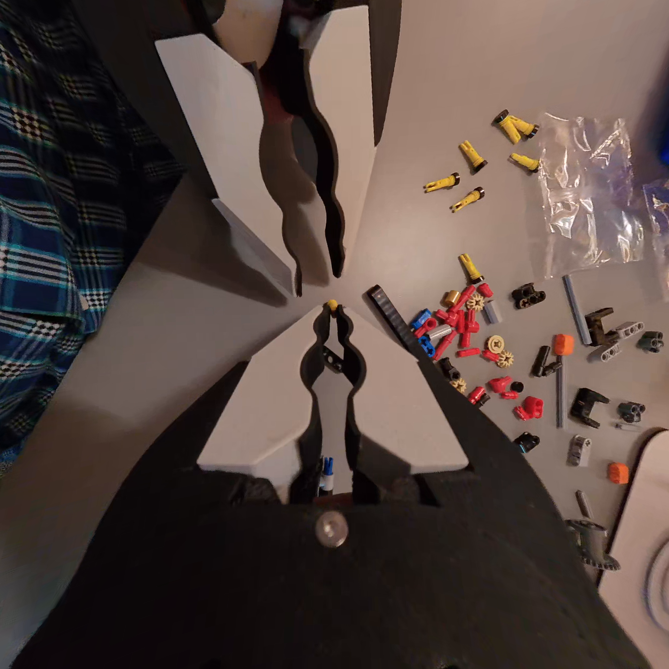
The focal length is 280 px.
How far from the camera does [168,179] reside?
0.161 metres

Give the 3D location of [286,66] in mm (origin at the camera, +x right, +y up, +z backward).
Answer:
(-19, 106, -112)

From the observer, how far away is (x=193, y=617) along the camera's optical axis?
0.040m

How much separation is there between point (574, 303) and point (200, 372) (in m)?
0.265

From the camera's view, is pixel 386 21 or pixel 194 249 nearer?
pixel 386 21

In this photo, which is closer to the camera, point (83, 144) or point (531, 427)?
point (83, 144)

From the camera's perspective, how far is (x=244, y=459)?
0.064 meters

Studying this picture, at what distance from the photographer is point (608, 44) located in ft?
0.701

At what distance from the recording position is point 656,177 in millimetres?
228

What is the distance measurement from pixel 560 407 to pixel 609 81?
9.96 inches

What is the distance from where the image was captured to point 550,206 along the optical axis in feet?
0.650

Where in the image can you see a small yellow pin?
[330, 303]

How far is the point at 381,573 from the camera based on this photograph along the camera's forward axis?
44 millimetres

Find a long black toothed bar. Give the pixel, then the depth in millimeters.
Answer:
(391, 318), 176 millimeters

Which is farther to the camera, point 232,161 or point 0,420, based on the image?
point 0,420

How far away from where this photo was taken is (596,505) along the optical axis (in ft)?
0.735

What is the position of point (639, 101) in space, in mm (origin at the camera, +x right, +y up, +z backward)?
(241, 184, -222)

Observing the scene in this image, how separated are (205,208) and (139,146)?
0.051 meters

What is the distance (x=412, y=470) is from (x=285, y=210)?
0.511ft
